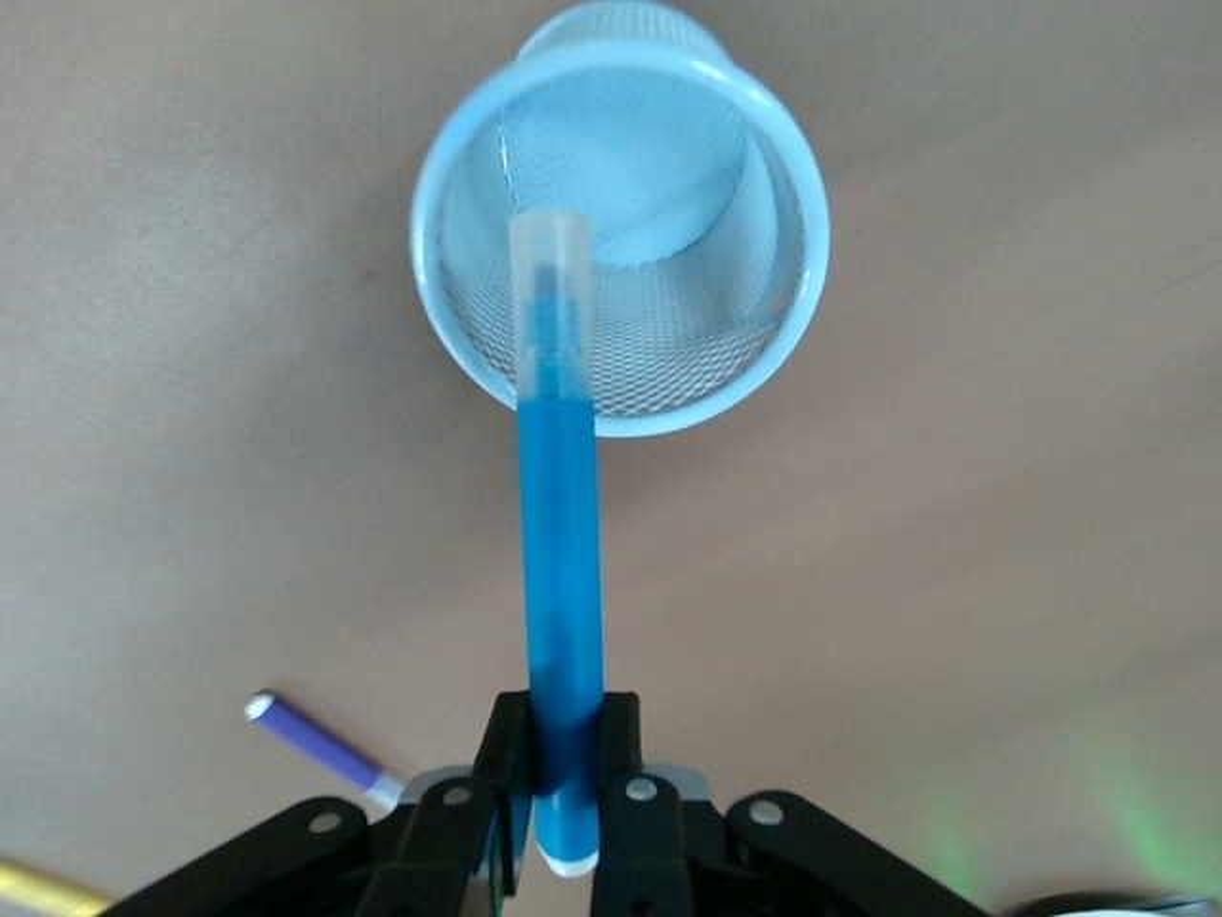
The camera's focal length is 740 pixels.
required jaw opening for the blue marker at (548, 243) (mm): 14
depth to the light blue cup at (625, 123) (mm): 229
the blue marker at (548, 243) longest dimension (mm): 130
